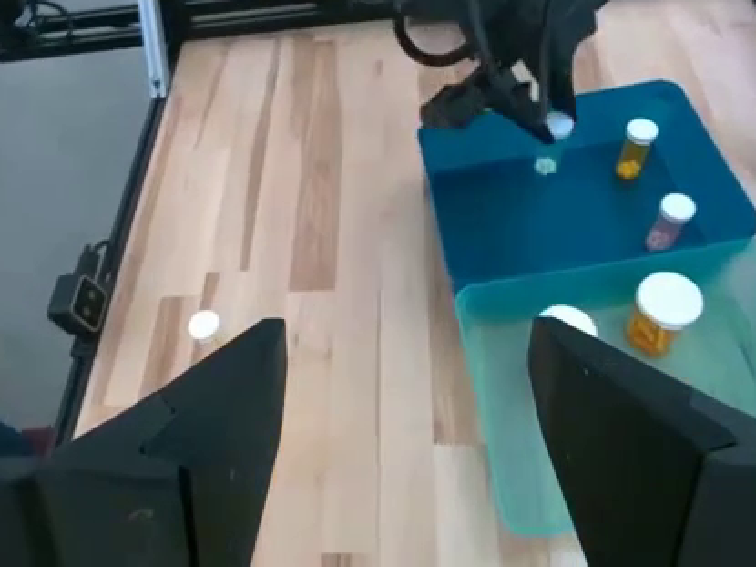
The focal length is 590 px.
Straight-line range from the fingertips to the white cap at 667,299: 40.6 cm.
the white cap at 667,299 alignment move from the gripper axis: Right: 22.9 cm and down: 13.9 cm.
